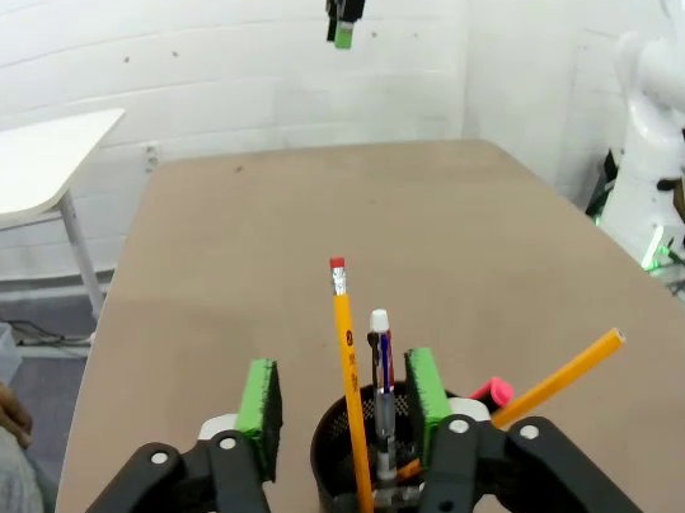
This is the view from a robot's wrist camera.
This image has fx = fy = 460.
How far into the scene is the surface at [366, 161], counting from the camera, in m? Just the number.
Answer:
0.681
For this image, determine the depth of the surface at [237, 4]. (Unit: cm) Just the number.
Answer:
134.7
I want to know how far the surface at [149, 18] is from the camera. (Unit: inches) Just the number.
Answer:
51.7
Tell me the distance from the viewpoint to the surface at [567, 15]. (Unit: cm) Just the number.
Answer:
147.9
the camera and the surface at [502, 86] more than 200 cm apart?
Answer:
Nope.
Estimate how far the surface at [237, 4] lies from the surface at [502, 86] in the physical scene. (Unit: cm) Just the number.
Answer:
100.9
